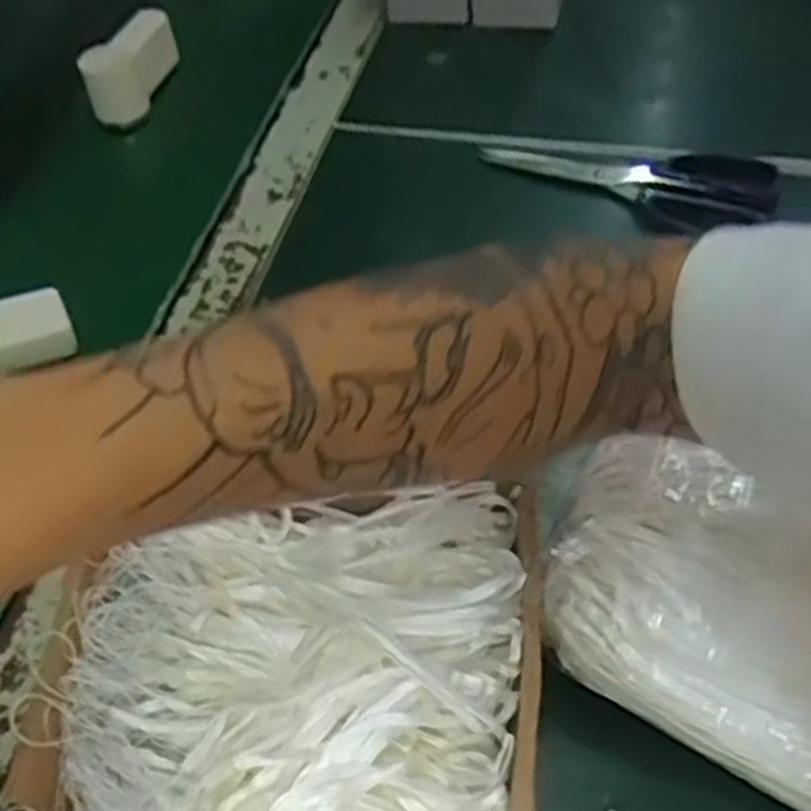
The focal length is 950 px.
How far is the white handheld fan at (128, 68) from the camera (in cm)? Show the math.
Edges: (89, 103), (175, 39)
Real size ≈ 7.7 cm
Size in the image = sqrt((175 - 89)^2 + (103 - 39)^2) = 107 px
Distance = focal length * real size / size in the image = 950 * 7.7 / 107 = 68.4 cm
